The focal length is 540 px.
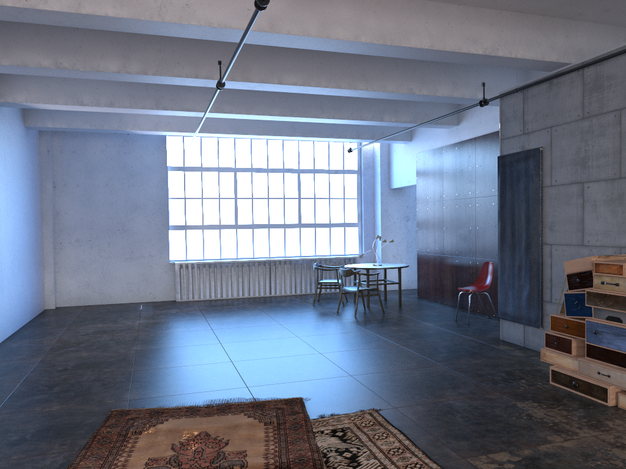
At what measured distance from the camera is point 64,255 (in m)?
11.4

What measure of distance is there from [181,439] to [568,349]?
3.67m

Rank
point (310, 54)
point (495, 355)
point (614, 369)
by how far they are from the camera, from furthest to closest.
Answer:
point (310, 54) → point (495, 355) → point (614, 369)

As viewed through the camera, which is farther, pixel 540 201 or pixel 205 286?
pixel 205 286

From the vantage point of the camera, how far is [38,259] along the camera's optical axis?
1048cm

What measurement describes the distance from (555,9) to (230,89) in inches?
198

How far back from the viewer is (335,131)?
11.5 m

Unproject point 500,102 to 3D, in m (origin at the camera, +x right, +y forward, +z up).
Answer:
(2.22, 7.31, 1.94)

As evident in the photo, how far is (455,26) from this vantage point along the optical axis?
5.85 meters

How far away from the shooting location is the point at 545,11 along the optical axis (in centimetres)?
609

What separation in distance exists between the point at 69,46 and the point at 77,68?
0.85 feet

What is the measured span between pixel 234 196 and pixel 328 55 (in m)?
5.90

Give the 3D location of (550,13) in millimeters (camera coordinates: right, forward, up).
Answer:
(2433, 6148, 2644)

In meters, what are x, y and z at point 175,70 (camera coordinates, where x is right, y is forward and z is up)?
(-1.99, 6.68, 2.17)

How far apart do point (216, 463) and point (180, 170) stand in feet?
31.3

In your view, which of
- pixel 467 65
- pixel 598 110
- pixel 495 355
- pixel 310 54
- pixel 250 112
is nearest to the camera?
pixel 598 110

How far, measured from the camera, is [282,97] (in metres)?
9.14

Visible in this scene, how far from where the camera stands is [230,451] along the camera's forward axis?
3758 millimetres

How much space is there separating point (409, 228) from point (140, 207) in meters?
6.32

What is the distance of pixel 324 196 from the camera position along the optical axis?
43.6 ft

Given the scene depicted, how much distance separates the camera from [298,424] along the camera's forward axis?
4242 mm

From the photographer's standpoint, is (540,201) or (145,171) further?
(145,171)
